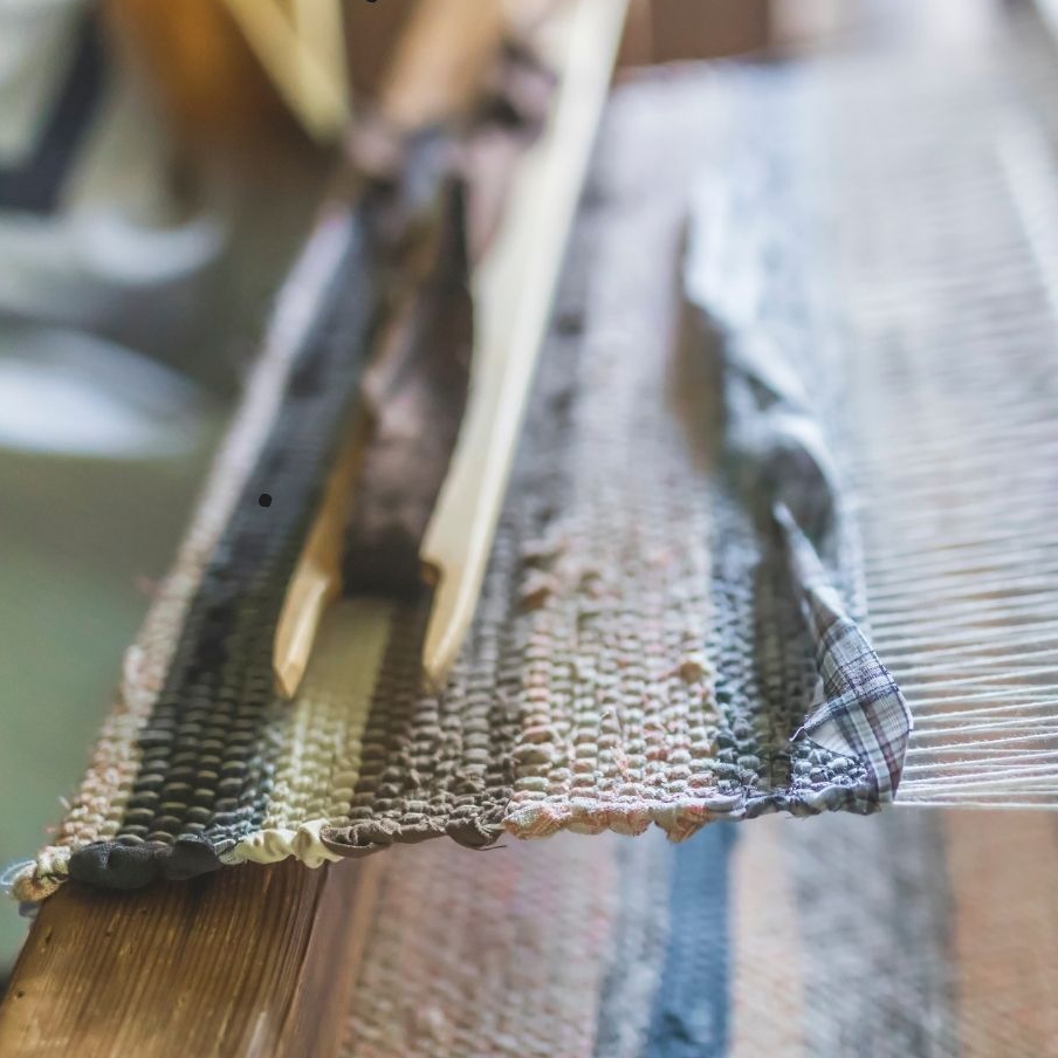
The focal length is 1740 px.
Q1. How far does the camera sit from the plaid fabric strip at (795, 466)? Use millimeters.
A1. 619 mm.

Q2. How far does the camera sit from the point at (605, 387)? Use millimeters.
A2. 698 mm.

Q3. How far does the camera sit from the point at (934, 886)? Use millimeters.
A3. 660 mm.

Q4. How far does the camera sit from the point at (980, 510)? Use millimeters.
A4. 636 mm.

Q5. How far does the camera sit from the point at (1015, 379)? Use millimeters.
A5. 707 mm.

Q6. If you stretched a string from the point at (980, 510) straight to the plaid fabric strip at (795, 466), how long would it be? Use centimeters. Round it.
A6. 7 cm.

